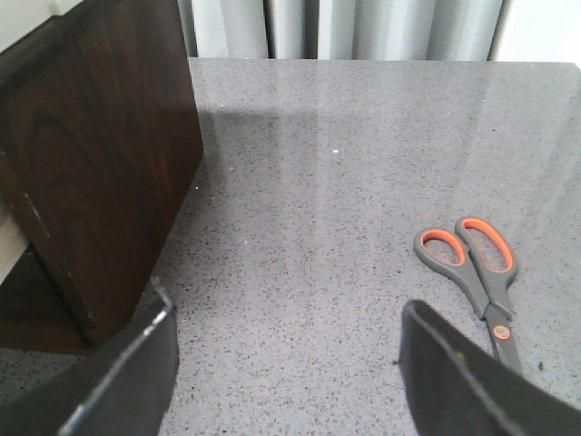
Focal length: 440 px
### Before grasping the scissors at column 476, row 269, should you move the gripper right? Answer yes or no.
yes

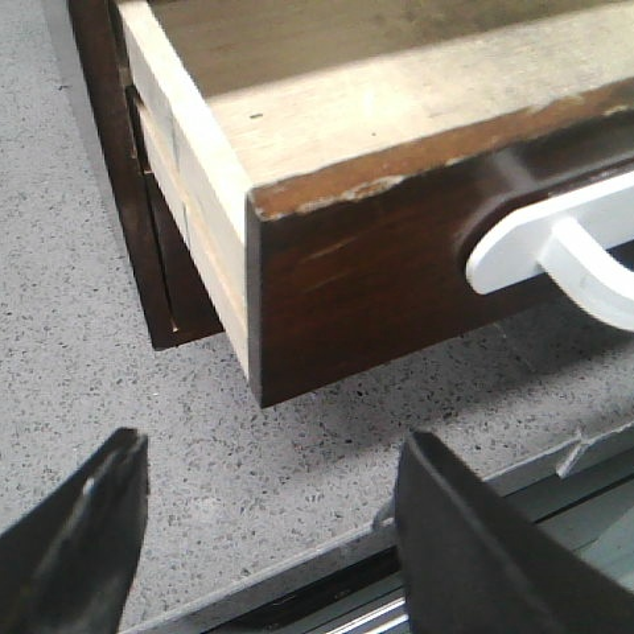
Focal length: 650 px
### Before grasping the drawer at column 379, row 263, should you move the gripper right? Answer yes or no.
yes

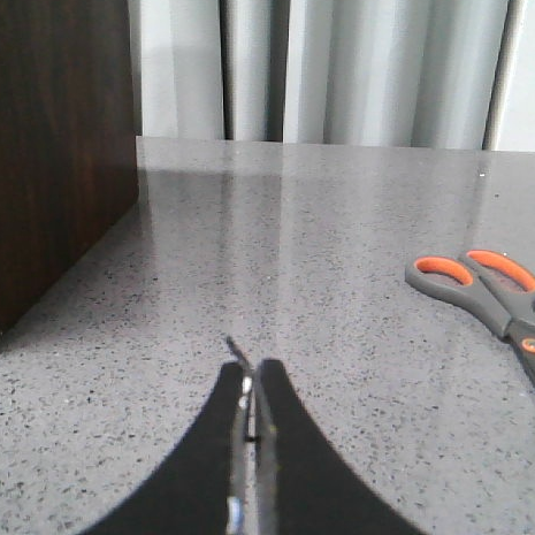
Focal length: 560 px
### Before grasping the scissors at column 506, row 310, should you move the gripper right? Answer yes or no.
yes

